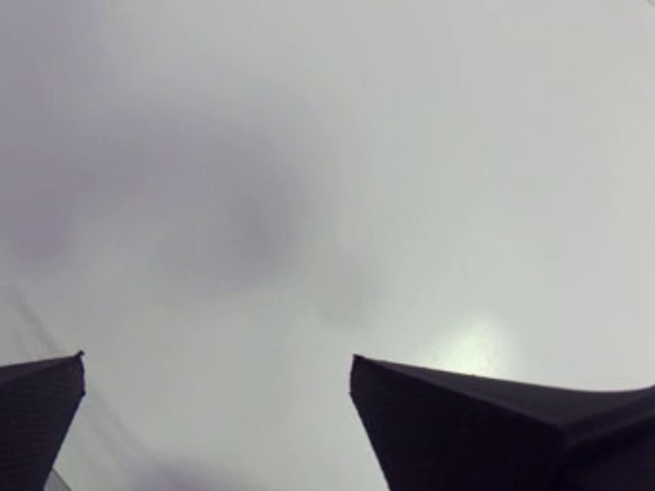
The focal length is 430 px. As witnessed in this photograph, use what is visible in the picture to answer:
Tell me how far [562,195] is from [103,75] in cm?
20.6

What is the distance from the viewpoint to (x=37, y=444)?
0.215 ft

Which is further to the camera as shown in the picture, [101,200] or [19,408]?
[101,200]

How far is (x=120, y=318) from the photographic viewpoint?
0.519ft

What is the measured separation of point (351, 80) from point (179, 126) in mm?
70

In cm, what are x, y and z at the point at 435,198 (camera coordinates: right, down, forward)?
(4.4, -1.8, 17.0)

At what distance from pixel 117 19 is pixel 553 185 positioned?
20.2 centimetres

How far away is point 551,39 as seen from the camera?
174 mm

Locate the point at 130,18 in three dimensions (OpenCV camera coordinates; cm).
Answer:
(-7.7, -9.8, 15.0)

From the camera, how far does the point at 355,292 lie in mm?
169

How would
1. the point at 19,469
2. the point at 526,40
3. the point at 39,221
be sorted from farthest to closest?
the point at 526,40 → the point at 39,221 → the point at 19,469

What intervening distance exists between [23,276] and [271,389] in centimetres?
11.7

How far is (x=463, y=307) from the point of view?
17.5 centimetres

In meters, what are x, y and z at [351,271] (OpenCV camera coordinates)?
(0.009, 0.010, 0.168)

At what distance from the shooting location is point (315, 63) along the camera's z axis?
161 mm

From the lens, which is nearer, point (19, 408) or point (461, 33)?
point (19, 408)

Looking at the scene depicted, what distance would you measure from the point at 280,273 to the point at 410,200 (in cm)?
5.8

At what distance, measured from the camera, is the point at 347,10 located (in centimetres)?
16.1

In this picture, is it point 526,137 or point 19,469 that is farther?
point 526,137

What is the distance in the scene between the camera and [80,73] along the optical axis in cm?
14.9

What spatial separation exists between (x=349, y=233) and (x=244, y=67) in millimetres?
76

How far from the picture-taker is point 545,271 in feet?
0.588

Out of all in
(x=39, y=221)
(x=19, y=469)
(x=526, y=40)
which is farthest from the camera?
(x=526, y=40)
